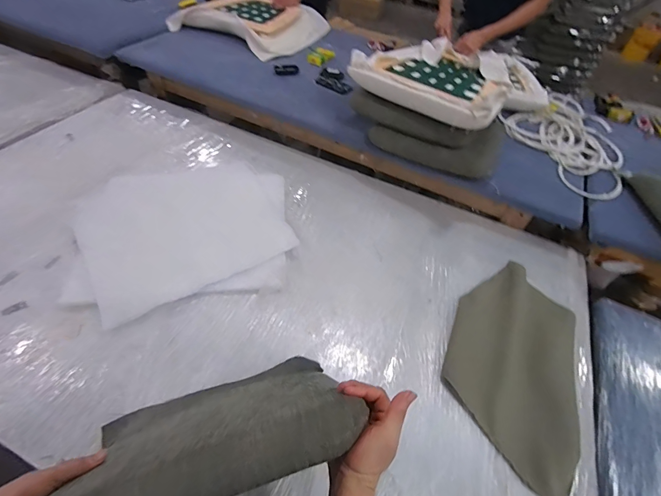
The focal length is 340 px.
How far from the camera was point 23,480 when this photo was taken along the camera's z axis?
1.393 ft

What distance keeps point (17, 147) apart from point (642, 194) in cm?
223.2

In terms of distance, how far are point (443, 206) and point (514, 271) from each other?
34.3cm

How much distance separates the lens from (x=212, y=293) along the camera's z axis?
93.6cm

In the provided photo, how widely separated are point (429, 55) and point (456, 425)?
127.4 centimetres

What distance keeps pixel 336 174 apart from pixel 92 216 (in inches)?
32.43

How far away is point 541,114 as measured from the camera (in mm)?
1469

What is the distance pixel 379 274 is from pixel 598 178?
0.89m

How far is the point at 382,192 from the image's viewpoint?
128.2 cm

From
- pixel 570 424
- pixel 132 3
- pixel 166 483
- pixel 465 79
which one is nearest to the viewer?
pixel 166 483

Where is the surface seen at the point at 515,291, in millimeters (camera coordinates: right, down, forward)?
(541, 128, 1008)

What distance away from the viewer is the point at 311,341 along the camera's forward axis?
882 mm

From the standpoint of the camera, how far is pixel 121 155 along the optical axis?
1293 millimetres

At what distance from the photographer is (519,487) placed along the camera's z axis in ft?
2.30

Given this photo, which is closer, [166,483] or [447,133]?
[166,483]

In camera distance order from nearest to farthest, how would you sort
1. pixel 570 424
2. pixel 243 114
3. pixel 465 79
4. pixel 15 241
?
pixel 570 424, pixel 15 241, pixel 465 79, pixel 243 114

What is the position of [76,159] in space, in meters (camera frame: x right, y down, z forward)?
(-0.930, -0.323, 1.259)

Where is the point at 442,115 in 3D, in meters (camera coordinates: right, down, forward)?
(0.341, -0.403, 1.049)

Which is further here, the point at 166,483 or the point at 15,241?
the point at 15,241

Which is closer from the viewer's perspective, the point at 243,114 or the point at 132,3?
the point at 243,114

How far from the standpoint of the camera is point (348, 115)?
1418 millimetres

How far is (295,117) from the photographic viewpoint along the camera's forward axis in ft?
4.93

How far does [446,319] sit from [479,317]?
90 millimetres
